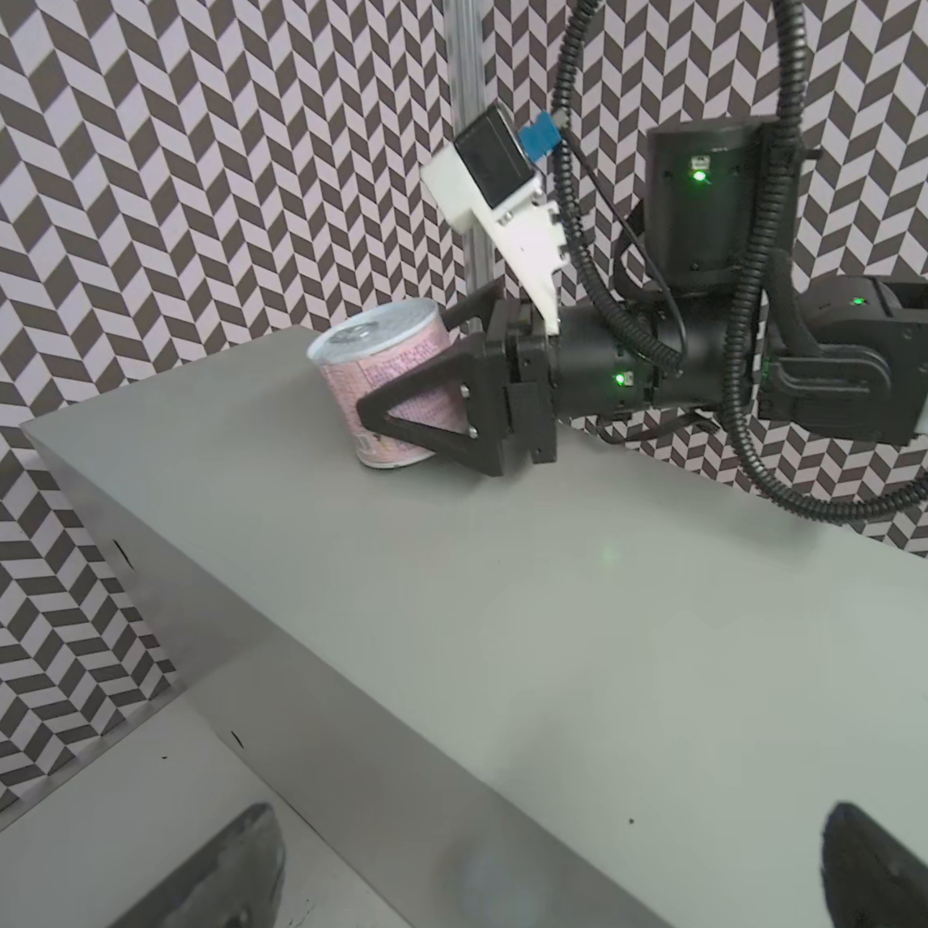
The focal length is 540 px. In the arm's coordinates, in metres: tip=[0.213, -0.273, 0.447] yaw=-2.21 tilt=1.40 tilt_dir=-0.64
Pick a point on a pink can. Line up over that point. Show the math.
Pink can: pixel (383, 341)
Spot straight below the gripper: below the image
Offset right in the image ≈ -0.080 m
Offset up in the image ≈ 0.236 m
Image right, in the arm's axes = (cos(yaw), sin(yaw)) = (cos(-2.21), sin(-2.21)) = (-0.597, -0.803)
Image up, in the arm's axes = (-sin(yaw), cos(yaw)) = (0.803, -0.597)
Move = offset right * image right + offset up * image up = -0.080 * (-0.597, -0.803) + 0.236 * (0.803, -0.597) = (0.237, -0.077) m
Target = tip + move = (0.213, -0.273) + (0.237, -0.077) = (0.450, -0.350) m
Length of the move = sqrt(0.237^2 + (-0.077)^2) = 0.249 m
Lined up already (within 0.02 m)? 0.249 >= 0.02, so no
